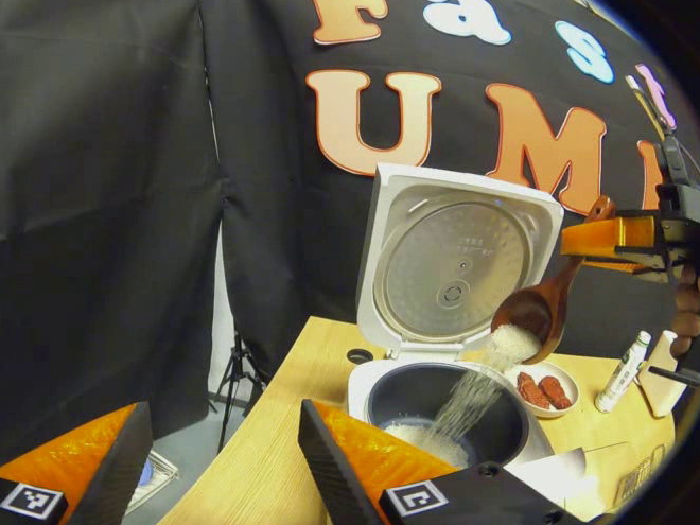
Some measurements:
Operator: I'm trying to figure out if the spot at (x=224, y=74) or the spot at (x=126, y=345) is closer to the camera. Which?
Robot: It's the spot at (x=126, y=345).
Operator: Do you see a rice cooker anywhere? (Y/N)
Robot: Y
